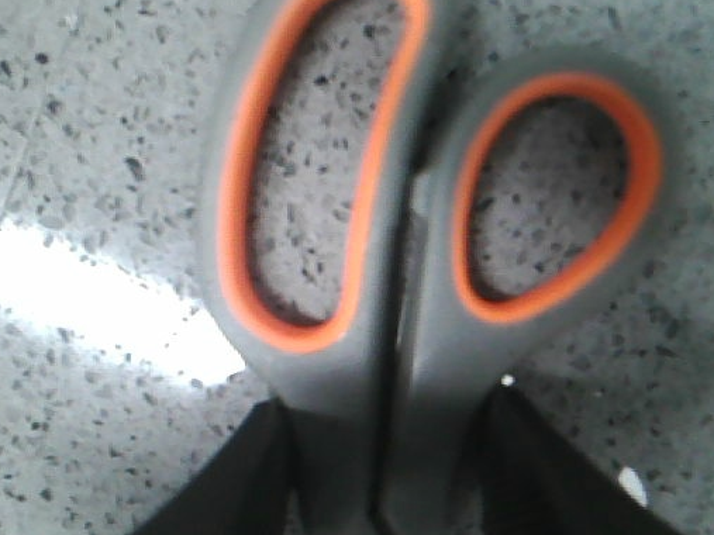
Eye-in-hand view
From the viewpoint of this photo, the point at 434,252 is 113 millimeters away.
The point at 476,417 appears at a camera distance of 118 millimeters.
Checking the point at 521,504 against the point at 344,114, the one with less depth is the point at 521,504.
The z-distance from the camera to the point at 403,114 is 112 millimeters.
